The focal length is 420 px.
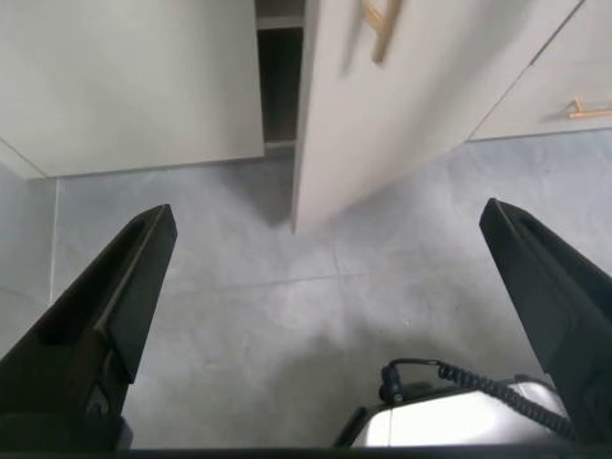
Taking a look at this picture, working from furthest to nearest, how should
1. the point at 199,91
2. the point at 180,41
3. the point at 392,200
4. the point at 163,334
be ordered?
the point at 392,200
the point at 163,334
the point at 199,91
the point at 180,41

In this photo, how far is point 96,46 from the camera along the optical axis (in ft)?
1.524

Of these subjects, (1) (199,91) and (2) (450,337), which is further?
(2) (450,337)

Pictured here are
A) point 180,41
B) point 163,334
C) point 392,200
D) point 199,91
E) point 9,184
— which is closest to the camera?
point 180,41

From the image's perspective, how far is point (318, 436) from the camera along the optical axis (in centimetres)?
72.3

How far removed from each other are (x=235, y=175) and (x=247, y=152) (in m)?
0.129

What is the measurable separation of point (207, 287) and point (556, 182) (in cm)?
76.6

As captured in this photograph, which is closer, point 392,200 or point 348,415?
point 348,415

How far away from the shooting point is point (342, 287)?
0.811 m

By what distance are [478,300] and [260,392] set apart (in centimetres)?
45.2

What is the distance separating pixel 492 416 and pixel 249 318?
430 mm

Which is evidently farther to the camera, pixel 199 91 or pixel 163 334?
pixel 163 334

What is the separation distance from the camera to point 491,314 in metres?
0.809

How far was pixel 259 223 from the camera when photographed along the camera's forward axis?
0.839 m

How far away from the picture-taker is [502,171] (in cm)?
90.1

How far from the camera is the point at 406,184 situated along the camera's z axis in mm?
890

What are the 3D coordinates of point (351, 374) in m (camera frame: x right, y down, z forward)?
(0.081, 0.263, 0.758)

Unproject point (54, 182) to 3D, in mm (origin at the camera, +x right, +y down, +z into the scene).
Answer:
(-493, -91, 802)

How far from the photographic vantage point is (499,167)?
2.960 feet

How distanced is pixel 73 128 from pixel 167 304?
0.349 metres

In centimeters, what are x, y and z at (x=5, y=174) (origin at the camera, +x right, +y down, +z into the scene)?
(-48.7, -9.0, 66.2)

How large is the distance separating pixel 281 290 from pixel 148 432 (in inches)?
13.35

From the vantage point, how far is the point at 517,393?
1.888 feet
